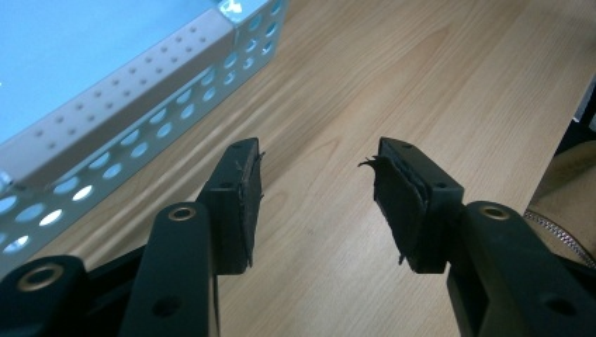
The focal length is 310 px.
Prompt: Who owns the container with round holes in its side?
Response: The photo can't show who owns it.

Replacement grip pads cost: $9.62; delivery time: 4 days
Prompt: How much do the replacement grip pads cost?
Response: The replacement grip pads cost $9.62.

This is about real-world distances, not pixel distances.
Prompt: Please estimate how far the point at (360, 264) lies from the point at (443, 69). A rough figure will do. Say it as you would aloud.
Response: Sixteen centimetres

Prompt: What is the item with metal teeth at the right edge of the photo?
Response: A zipper

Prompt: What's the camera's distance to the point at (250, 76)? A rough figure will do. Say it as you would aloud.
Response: Nineteen centimetres

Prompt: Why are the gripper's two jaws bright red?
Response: They aren't bright red; the jaws are black.

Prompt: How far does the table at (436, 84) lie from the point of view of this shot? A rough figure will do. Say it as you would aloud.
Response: Twenty-two centimetres

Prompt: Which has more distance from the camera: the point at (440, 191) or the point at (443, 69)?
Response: The point at (443, 69)

